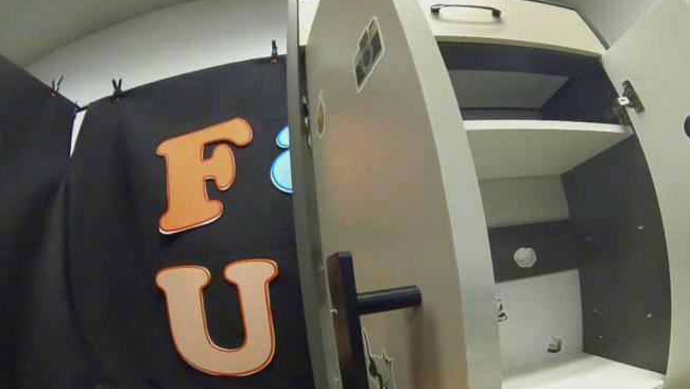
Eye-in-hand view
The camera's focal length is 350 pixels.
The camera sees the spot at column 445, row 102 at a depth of 12.2 cm.
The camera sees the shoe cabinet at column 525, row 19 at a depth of 44.0 cm.
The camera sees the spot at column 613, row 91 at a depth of 37.0 cm.
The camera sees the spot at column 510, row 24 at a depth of 43.4 cm.
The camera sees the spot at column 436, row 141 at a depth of 11.6 cm.
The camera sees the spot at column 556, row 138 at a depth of 39.3 cm.
